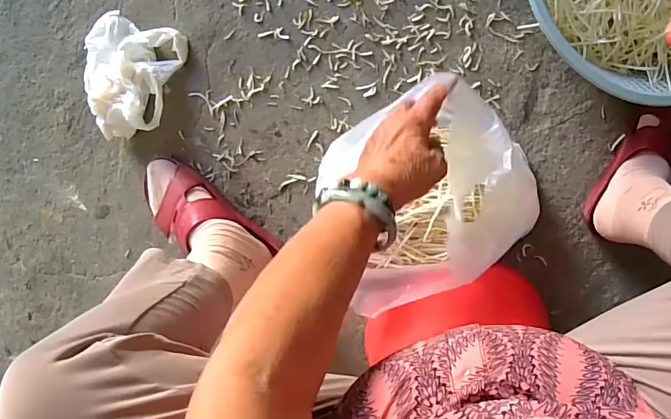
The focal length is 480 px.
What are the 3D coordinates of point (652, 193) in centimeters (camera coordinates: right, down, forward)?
(35.6, -3.2, 46.0)

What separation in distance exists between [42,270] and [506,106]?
833 mm

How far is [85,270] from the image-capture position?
0.767 m

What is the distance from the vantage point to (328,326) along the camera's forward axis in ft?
1.048

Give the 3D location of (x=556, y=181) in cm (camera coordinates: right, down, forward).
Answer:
(28.7, -4.4, 58.0)

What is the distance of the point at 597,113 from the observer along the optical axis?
552 mm

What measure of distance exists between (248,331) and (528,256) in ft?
1.479

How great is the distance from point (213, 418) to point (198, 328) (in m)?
0.171

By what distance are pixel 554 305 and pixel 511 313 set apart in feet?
0.379

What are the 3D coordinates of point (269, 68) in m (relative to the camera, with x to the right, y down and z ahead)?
(-0.091, -0.187, 0.610)

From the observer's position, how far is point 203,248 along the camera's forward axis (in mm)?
554

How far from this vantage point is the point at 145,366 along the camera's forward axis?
0.307 m

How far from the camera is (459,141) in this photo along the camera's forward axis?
1.629ft

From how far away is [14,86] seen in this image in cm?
69.9

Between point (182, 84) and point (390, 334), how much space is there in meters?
0.443

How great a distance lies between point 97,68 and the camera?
2.043ft

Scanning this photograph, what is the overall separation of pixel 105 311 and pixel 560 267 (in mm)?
559

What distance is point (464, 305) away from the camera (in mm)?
537
